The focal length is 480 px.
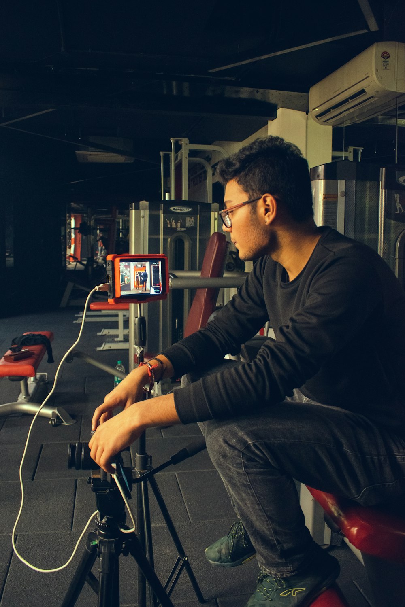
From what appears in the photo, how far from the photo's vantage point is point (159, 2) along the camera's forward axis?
9.20 feet

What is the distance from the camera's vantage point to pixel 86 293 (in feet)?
30.6

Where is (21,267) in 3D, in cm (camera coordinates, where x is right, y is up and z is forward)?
(-313, 63, 834)

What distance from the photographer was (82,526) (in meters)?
1.88

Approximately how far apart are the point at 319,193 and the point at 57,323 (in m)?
5.17

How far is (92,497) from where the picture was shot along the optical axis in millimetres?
2123

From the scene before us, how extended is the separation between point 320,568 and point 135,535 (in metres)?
0.41

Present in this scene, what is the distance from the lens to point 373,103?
11.8ft

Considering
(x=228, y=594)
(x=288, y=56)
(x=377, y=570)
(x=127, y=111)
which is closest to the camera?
(x=377, y=570)

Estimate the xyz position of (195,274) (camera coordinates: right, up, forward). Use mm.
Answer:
(-45, 199, 3273)

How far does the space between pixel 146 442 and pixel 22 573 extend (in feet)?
3.95

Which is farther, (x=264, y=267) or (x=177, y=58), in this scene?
(x=177, y=58)

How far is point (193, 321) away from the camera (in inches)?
114

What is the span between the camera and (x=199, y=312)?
2.89 metres

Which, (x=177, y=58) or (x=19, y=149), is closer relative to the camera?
(x=177, y=58)

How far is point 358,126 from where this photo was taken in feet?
17.7

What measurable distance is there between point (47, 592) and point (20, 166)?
7787mm

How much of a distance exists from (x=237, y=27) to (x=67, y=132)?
12.5ft

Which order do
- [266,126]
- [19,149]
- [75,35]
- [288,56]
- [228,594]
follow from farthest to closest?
[19,149] → [266,126] → [288,56] → [75,35] → [228,594]

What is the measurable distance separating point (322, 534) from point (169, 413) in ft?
3.30

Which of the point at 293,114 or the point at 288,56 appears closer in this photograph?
the point at 288,56

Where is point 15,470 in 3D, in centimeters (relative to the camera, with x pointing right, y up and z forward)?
(-91, -81, 235)

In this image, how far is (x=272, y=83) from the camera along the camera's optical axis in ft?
13.8
